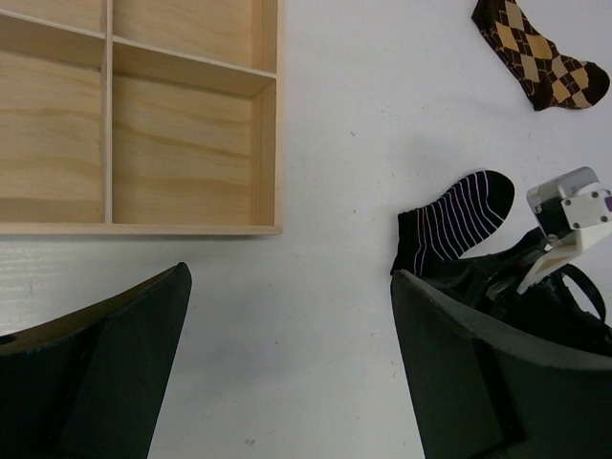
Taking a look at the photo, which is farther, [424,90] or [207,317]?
[424,90]

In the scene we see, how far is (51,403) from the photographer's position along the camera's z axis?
69 millimetres

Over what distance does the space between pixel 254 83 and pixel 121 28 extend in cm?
9.7

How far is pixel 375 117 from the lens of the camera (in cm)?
37.7

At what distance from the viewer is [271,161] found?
10.81 inches

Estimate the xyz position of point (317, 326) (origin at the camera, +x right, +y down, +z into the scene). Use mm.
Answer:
(12, 87, 346)

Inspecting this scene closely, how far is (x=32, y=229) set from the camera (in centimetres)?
19.8

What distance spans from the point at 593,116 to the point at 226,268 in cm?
66.8

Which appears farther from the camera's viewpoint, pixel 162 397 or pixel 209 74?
pixel 209 74

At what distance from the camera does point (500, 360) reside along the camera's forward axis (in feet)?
0.223

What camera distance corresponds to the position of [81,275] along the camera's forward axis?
0.818 ft

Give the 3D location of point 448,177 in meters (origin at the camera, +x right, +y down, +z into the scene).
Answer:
(0.167, -0.064, 0.434)

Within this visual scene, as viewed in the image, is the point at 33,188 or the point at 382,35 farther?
the point at 382,35

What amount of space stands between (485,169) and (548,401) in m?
0.469

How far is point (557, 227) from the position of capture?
0.227 metres

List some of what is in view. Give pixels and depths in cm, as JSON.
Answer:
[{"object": "tray", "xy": [268, 143], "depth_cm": 27.8}]

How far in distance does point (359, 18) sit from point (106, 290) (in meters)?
0.333

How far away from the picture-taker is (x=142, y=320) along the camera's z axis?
10.7cm
